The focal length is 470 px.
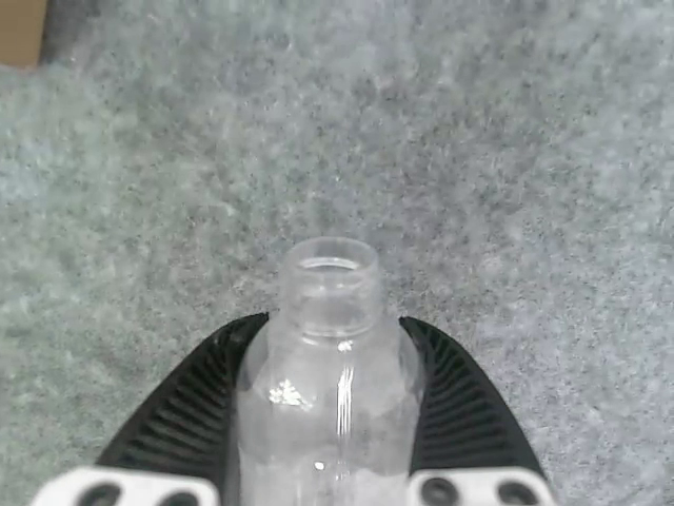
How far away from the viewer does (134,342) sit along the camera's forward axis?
0.159 m

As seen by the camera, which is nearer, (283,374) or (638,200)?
(283,374)

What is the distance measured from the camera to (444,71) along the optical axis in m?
0.154

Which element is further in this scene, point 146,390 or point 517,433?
point 146,390

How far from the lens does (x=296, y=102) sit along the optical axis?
0.149m

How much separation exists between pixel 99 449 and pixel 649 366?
0.692ft

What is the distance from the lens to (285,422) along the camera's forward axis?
0.374 feet

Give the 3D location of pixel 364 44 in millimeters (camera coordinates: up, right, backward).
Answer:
(65, 6, -148)

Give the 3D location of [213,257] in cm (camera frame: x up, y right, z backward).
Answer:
(-0.1, -4.4, -15.6)

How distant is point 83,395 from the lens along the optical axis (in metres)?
0.160

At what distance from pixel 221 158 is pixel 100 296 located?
0.060 metres

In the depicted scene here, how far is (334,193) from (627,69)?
0.109 meters

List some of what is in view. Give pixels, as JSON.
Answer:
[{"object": "box", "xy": [19, 23]}, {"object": "clear bottle", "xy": [329, 359]}]

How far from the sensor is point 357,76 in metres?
0.150

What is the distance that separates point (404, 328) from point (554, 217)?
0.269 ft

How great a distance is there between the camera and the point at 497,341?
0.179m

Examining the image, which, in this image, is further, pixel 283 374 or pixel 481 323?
pixel 481 323

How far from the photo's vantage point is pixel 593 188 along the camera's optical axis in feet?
0.562
